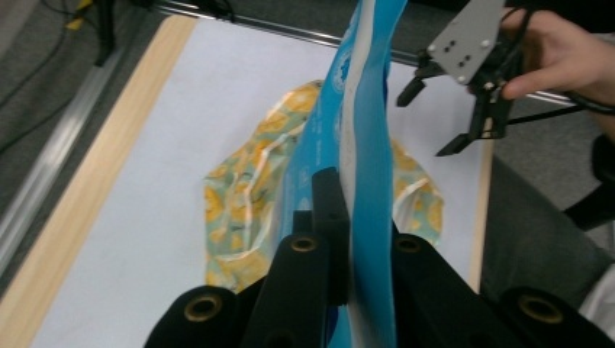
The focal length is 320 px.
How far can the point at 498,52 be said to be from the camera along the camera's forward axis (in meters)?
0.31

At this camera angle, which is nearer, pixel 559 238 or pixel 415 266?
pixel 415 266

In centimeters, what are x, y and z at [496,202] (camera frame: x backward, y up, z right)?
(-53.7, -4.8, 32.4)

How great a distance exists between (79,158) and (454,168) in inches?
47.44

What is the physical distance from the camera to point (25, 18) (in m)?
1.28

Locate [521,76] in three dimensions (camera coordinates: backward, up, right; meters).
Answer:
(-0.310, 0.098, 0.212)

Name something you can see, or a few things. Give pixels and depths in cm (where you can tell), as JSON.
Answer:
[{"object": "pouch", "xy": [363, 145]}, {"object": "bag", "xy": [254, 203], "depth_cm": 35.1}]

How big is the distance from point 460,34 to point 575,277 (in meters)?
0.46

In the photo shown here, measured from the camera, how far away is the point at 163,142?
1.510 ft

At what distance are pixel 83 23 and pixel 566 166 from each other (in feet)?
6.81

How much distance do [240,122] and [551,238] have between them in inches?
21.53

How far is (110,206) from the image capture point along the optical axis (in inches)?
16.81

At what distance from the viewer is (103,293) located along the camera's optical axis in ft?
1.28

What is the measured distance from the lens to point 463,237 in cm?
43.1

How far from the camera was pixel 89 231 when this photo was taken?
41.6 cm

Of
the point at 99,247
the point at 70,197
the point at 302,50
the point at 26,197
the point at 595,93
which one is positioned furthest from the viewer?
the point at 26,197

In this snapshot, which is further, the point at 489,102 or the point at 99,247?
the point at 99,247

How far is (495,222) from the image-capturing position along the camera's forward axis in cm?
53.0
